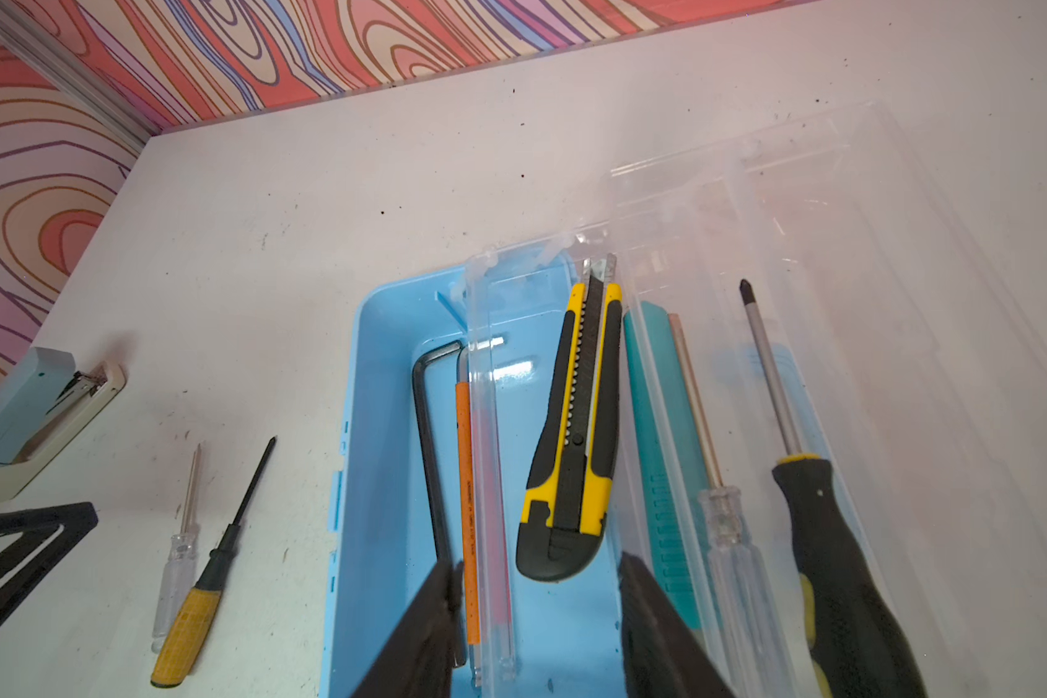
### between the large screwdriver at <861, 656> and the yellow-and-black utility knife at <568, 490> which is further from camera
the yellow-and-black utility knife

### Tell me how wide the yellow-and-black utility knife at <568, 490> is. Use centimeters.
3.5 centimeters

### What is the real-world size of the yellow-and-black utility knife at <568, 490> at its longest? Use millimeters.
162 millimeters

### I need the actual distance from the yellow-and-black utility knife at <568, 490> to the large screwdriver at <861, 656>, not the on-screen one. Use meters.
0.107 meters

